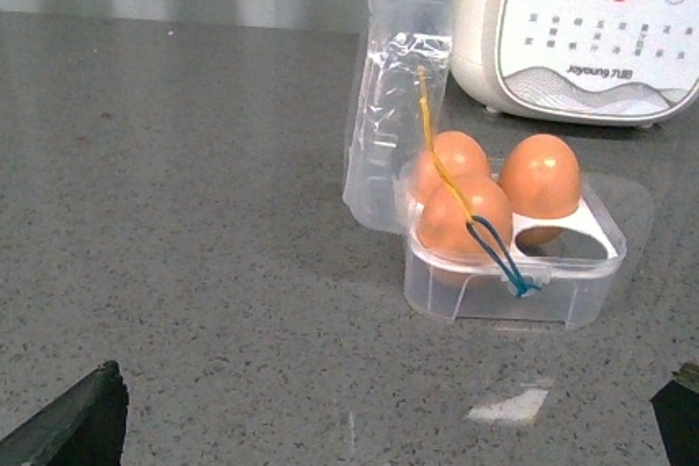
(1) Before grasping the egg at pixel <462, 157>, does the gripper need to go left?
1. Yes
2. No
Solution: 2
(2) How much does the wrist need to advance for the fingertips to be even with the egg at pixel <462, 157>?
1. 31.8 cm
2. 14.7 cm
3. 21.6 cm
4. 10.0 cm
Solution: 3
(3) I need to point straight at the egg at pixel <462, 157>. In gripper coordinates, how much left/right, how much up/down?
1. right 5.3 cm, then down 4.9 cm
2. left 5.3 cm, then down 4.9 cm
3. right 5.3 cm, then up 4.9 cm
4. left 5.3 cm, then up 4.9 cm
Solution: 1
